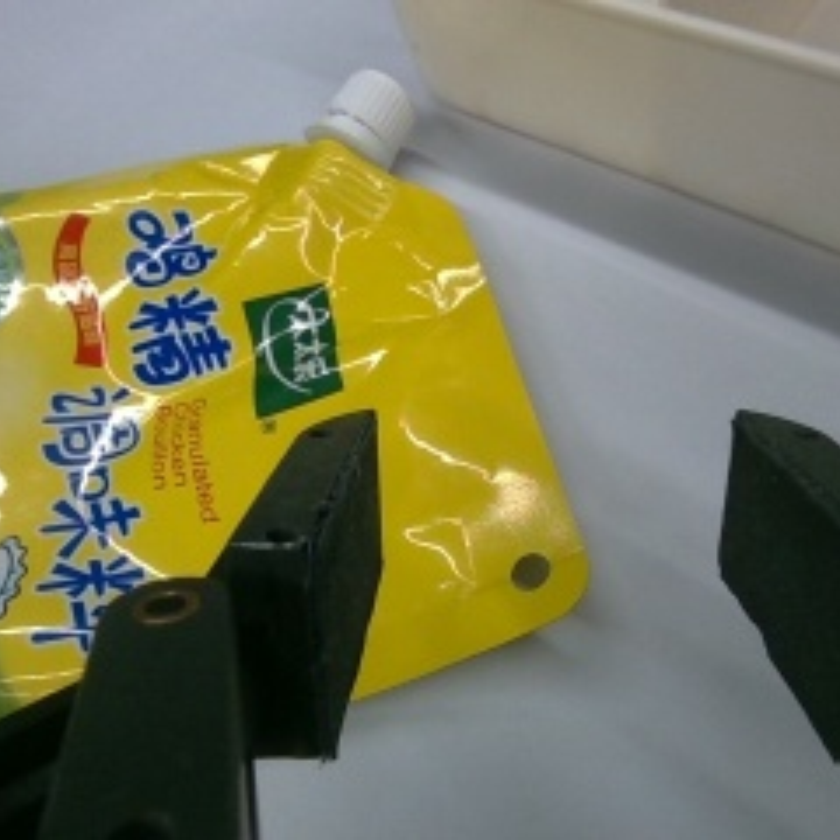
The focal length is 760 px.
Looking at the white cap, how wide is it? (in cm)
=> 1.9 cm
